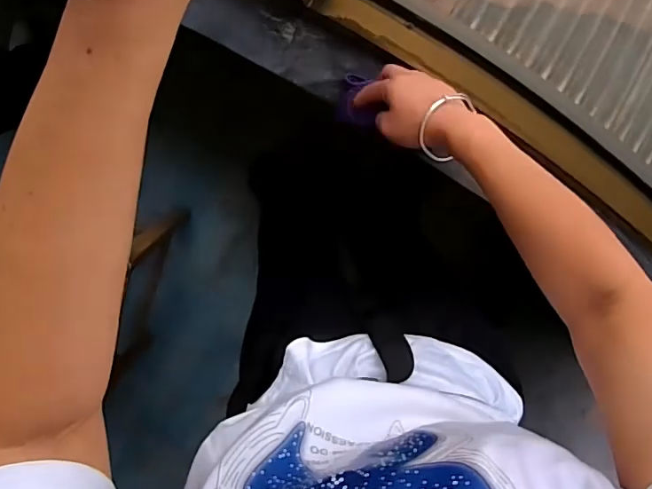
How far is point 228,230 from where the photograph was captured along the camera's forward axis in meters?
1.433

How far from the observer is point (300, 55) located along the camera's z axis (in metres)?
0.589

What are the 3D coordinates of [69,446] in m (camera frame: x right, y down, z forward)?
(-0.112, 0.087, 0.209)

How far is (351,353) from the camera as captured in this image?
1.638 feet

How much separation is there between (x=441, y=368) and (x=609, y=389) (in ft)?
0.666

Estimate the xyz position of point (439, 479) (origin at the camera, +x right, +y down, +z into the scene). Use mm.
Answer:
(56, 113, 245)

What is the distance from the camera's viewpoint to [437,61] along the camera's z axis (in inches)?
22.22

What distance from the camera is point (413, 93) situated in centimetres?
48.4

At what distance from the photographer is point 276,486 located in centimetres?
30.5

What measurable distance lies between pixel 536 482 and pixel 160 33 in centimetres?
25.8

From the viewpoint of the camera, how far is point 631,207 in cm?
59.2

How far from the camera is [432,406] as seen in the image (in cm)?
41.8

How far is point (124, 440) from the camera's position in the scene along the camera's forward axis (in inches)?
59.95

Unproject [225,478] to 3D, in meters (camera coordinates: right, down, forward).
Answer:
(-0.057, 0.135, 0.293)
